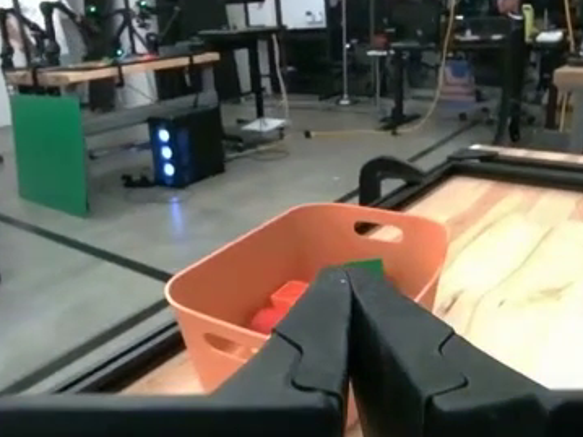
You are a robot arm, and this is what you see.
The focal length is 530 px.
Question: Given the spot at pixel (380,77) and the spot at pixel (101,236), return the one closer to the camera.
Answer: The spot at pixel (101,236) sits closer.

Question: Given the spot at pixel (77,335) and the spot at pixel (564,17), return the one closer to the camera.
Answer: The spot at pixel (77,335) sits closer.

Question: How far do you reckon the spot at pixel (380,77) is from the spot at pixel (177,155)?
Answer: approx 177 cm

